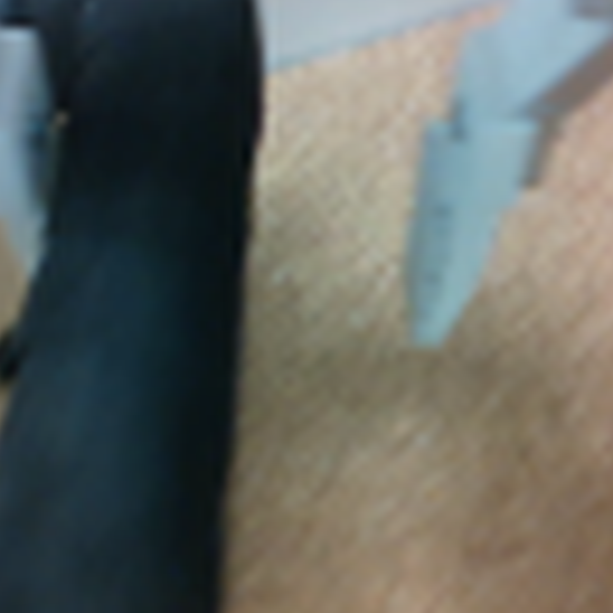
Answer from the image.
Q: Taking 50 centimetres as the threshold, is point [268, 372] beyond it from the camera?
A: No.
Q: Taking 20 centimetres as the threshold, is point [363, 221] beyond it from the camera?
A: Yes.
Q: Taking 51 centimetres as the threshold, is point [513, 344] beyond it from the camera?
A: No.
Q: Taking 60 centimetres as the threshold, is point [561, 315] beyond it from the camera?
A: No.
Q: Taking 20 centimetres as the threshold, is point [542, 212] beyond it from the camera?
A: Yes.
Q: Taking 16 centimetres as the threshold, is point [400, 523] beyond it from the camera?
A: Yes.
